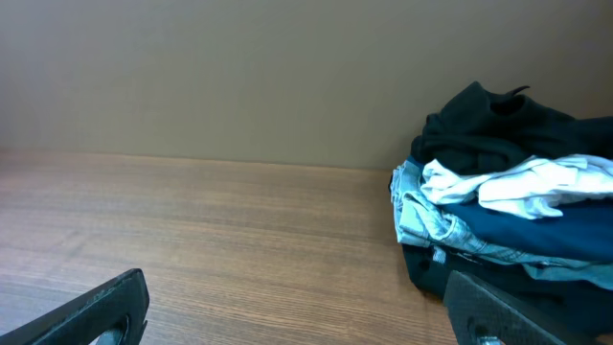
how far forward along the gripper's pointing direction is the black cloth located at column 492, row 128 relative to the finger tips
Roughly 27.2 cm.
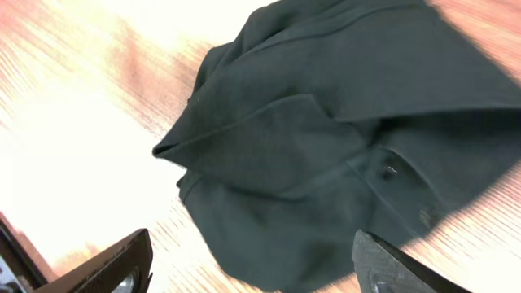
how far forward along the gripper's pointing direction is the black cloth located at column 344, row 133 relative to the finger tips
Roughly 11.8 cm.
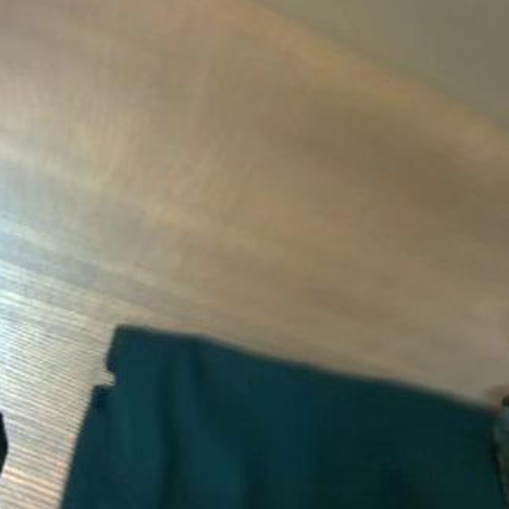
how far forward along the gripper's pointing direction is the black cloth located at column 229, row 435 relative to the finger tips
Roughly 12.6 cm.
